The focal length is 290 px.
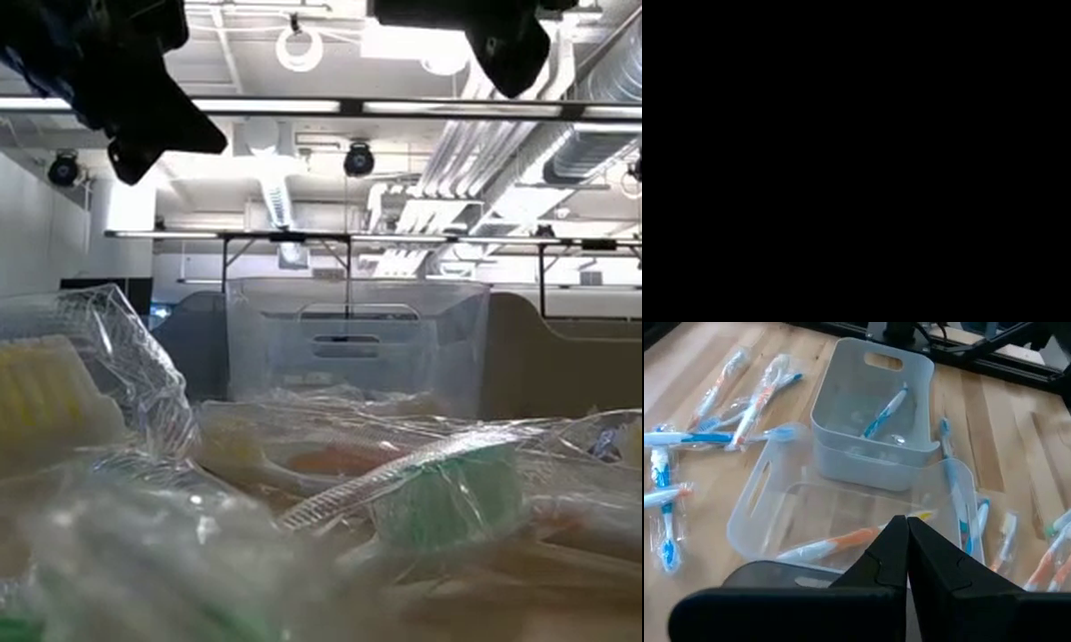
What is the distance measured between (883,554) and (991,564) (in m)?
0.302

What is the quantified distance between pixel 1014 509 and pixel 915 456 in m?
0.185

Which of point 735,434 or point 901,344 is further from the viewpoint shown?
point 901,344

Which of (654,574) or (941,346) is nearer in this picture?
(654,574)

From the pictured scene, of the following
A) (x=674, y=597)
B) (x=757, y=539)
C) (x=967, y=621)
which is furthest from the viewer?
(x=757, y=539)

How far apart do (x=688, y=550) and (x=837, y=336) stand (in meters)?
0.496

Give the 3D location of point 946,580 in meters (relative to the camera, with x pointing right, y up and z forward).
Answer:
(0.019, -0.021, 0.060)

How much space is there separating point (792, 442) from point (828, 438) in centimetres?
10.3

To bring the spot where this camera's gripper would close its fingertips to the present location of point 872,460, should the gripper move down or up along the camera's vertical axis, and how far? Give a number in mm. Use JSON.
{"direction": "up", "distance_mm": 43}

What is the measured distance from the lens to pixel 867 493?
0.361m

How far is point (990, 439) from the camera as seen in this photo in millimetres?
473

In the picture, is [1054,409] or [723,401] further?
[1054,409]

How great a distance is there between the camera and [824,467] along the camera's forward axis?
0.348 m

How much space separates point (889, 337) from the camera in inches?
22.46

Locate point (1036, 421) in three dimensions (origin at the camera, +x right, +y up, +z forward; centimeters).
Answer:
(34.8, 11.9, 53.1)

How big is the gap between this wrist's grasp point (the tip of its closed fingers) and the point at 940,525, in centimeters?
25.4

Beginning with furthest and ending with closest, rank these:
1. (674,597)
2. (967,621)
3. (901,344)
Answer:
(901,344) → (674,597) → (967,621)

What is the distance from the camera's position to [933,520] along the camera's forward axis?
34.9cm

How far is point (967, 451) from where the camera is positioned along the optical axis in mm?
445

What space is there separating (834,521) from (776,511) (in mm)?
65

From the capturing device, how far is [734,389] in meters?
0.444

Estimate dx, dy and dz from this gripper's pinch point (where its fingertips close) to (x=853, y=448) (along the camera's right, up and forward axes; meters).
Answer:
(-0.022, 0.056, 0.202)

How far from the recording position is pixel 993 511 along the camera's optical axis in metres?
0.377

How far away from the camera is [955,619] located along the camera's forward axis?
0.055 meters

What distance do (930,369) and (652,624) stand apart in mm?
433

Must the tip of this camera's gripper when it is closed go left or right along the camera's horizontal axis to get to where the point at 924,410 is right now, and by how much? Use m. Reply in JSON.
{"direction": "right", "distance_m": 0.078}

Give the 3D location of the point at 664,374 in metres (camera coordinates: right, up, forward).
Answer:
(-0.283, 0.159, 0.446)
